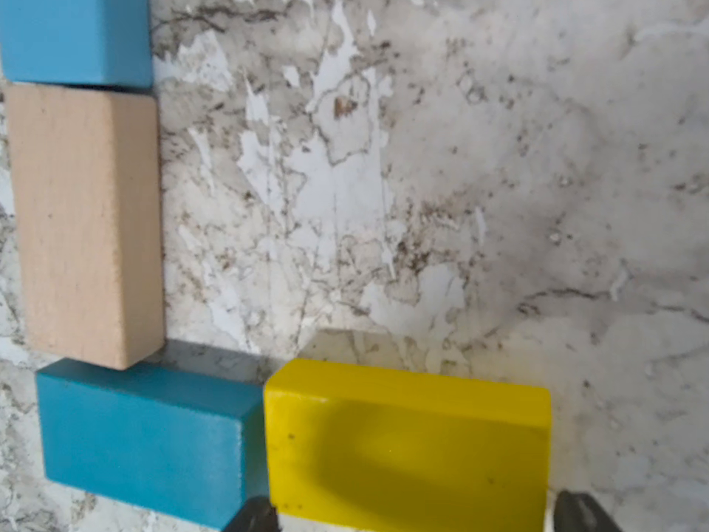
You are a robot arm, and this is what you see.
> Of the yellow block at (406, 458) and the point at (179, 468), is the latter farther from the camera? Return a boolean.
True
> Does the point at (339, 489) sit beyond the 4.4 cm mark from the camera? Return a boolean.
True
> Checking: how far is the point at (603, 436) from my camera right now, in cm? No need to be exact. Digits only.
10
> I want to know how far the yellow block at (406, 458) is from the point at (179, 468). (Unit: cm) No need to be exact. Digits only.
6
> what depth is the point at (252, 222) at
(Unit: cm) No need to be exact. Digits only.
12
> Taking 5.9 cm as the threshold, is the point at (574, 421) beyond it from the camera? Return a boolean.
True
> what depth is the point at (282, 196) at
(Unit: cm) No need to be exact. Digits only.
12
